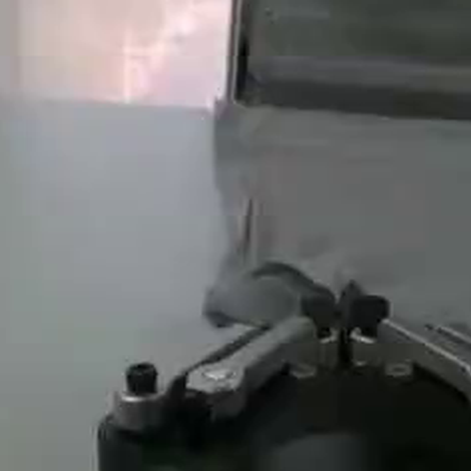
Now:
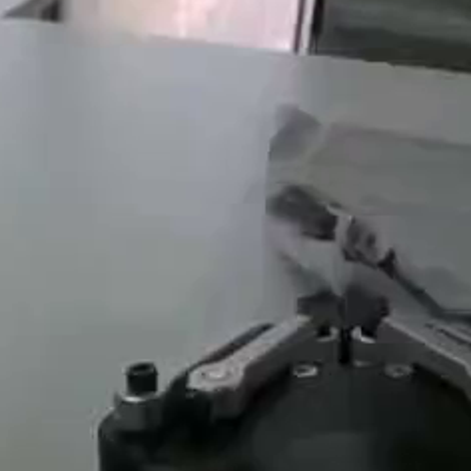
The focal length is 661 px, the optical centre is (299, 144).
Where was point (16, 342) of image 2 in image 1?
out of view
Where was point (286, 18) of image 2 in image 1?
[220, 75]
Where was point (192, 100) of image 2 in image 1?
[72, 170]
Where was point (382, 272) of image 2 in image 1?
hidden
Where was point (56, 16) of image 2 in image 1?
out of view
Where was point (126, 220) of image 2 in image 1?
out of view
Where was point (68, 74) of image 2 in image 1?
out of view
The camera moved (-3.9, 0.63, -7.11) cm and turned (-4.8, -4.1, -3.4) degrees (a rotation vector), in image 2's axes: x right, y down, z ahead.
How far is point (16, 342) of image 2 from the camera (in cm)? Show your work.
Same point in image 1: out of view, so can't triangulate
Estimated depth ≈ 27.7 cm
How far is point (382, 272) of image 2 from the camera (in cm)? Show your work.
Same point in image 1: hidden, so can't triangulate
Estimated depth ≈ 35.3 cm
